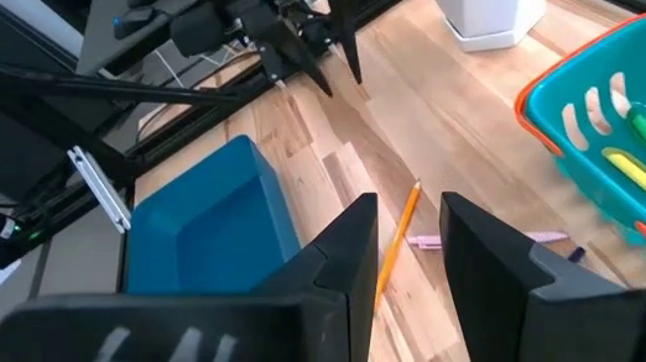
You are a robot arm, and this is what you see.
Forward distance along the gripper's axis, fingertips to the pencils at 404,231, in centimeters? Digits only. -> 26.4
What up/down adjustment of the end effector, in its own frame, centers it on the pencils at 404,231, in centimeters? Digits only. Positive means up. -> -18.2
